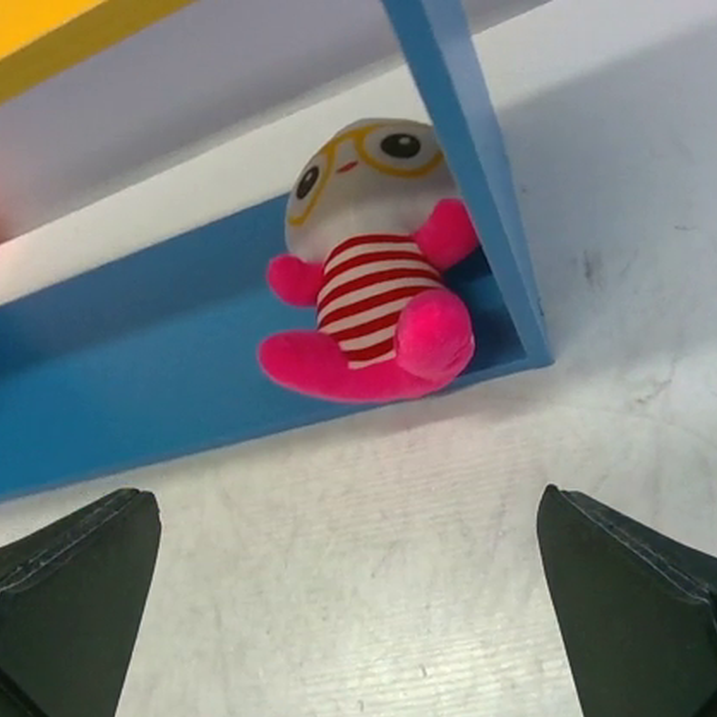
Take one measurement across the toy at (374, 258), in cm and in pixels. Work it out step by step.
Physical size ≈ 16.8 cm
Edges: (362, 403), (386, 119)
Size in pixels = √((386 - 362)² + (403 - 119)²) = 285 px
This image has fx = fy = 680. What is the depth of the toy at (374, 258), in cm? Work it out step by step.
Depth = focal length · physical size / size in pixels = 680 · 16.8 / 285 = 40.1 cm
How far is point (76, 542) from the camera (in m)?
0.107
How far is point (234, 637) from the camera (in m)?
0.397
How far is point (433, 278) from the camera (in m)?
0.362
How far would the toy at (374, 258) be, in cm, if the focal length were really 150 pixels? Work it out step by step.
Depth = focal length · physical size / size in pixels = 150 · 16.8 / 285 = 8.8 cm
